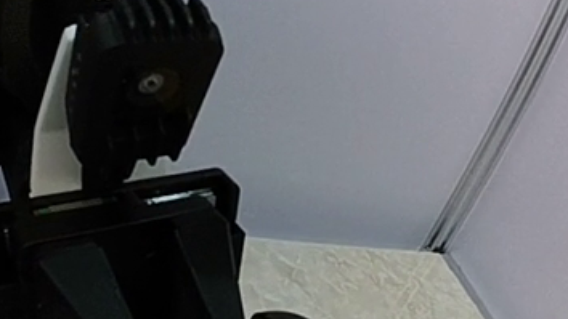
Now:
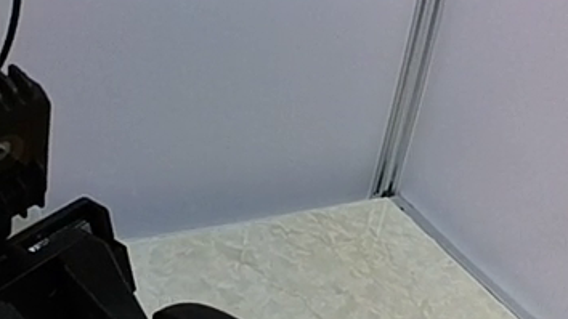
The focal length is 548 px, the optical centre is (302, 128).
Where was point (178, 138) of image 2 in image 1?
[262, 145]
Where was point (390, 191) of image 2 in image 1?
[442, 248]
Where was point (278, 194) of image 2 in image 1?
[338, 224]
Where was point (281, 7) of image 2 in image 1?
[393, 45]
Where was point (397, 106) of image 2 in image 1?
[471, 168]
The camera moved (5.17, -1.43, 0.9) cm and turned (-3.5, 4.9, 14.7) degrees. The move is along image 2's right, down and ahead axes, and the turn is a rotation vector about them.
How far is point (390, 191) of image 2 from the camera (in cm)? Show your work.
Same point in image 1: (442, 248)
Lens distortion: too large to triangulate
Depth ≈ 95.4 cm
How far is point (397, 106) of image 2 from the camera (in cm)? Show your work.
Same point in image 1: (471, 168)
Lens distortion: too large to triangulate
Depth ≈ 89.0 cm
